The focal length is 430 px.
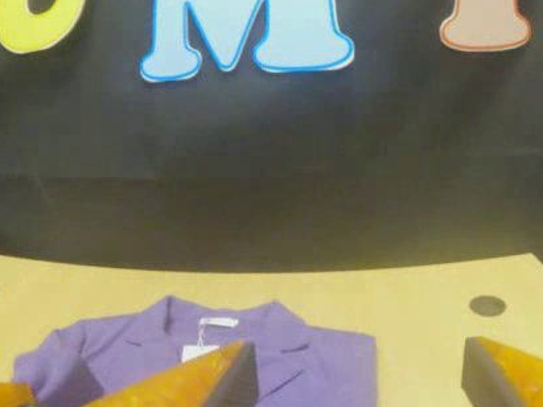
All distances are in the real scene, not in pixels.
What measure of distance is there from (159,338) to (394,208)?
1.361 ft

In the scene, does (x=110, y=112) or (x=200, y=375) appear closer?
(x=200, y=375)

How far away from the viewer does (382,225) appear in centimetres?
66.3

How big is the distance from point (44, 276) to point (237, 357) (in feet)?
2.281

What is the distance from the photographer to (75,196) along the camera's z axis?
2.348 ft

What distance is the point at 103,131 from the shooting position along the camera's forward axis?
2.178 ft

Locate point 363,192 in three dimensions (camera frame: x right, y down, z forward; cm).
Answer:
(14.3, -1.9, 64.4)

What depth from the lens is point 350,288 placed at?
24.64 inches

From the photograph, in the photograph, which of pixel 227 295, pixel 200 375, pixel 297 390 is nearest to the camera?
pixel 200 375

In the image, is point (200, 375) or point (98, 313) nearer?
point (200, 375)

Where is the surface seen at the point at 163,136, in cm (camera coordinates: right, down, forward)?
(-17.5, -11.4, 65.0)

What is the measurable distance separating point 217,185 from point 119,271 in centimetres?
25.8

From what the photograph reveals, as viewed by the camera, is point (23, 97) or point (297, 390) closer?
point (297, 390)

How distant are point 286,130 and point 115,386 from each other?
18.15 inches

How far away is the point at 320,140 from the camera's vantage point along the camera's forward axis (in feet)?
2.028

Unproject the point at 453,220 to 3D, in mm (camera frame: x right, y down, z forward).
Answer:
(296, 36, 648)

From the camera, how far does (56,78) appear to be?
0.641 meters

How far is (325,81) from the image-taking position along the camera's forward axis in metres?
0.582

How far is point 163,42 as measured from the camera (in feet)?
1.945

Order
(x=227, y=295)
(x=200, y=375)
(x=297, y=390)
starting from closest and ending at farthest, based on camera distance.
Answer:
(x=200, y=375)
(x=297, y=390)
(x=227, y=295)

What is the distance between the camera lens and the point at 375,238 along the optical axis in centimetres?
67.3

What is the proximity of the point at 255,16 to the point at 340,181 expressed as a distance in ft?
1.014

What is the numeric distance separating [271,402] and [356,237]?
1.161 ft
